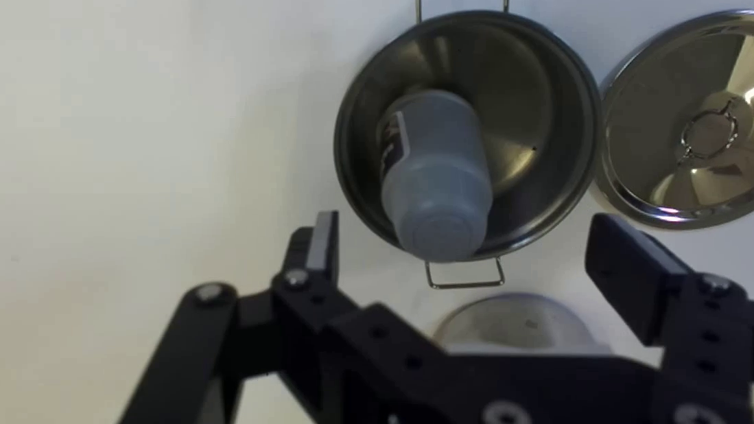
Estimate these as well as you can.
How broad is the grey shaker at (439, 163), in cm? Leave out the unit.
3.9

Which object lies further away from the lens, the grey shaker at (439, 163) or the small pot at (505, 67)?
small pot

